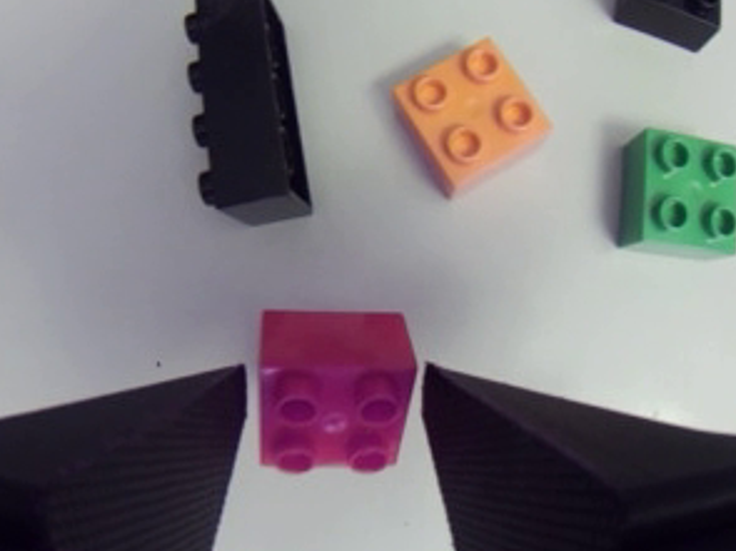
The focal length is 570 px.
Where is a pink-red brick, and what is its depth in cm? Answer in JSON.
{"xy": [335, 390], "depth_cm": 13.3}
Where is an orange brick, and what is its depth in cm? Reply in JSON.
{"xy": [470, 110], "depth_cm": 14.2}
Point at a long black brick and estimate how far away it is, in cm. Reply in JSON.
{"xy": [245, 98], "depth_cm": 13.8}
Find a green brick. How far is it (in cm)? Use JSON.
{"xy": [677, 193], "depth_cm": 13.3}
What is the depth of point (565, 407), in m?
0.092
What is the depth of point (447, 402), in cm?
11.9
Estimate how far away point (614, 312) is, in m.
0.149
